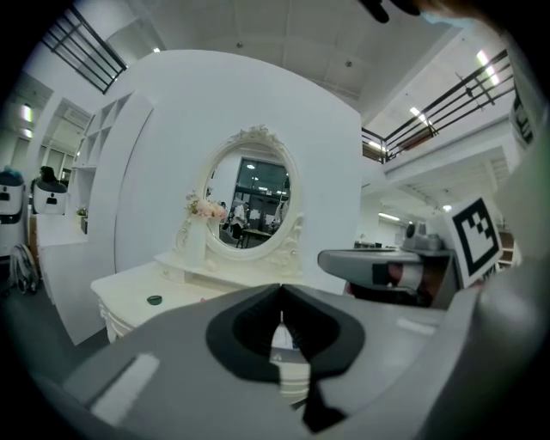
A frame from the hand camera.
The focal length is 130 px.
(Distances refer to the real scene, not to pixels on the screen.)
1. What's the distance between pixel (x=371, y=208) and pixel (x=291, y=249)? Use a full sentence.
The vector from pixel (x=371, y=208) to pixel (x=291, y=249) has a length of 152.3 inches.
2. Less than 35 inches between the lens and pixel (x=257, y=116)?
Yes.
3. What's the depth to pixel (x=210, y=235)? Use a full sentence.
The z-distance from the camera to pixel (x=210, y=235) is 24.1 inches.
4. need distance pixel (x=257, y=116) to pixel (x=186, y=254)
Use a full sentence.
The Euclidean distance from pixel (x=257, y=116) to pixel (x=186, y=254) measures 32.6 inches.
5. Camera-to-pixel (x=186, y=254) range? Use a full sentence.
Seen from the camera, pixel (x=186, y=254) lies at a depth of 19.9 inches.
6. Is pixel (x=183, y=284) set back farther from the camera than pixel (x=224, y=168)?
No.
